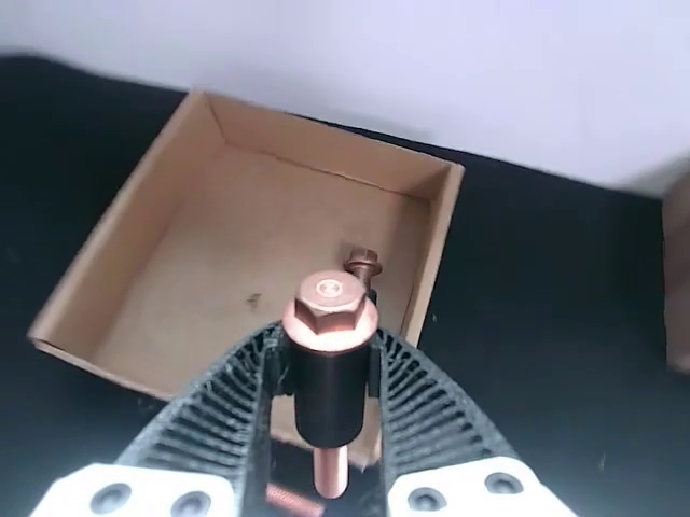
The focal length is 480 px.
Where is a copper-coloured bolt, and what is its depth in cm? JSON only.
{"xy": [362, 264], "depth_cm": 24.9}
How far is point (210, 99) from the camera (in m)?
0.270
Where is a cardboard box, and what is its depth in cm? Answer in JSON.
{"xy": [248, 198], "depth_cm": 28.1}
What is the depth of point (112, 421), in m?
0.226
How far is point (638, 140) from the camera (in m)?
0.267
